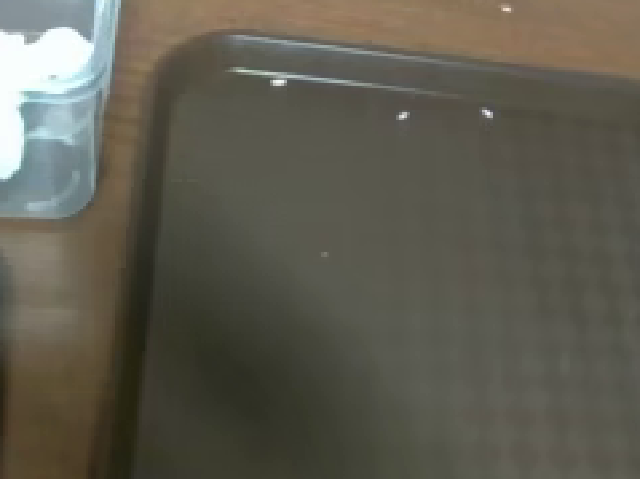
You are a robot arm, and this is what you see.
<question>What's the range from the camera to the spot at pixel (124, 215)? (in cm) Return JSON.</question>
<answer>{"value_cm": 40.5}</answer>
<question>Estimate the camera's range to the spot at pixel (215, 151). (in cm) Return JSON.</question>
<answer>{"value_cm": 43.3}</answer>
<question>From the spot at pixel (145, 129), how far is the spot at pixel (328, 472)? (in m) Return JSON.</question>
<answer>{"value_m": 0.190}</answer>
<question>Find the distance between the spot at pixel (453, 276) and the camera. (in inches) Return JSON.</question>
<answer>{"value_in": 16.3}</answer>
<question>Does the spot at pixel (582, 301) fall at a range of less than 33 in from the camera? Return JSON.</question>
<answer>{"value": true}</answer>
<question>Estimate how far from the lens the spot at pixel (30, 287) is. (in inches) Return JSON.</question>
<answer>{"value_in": 14.8}</answer>
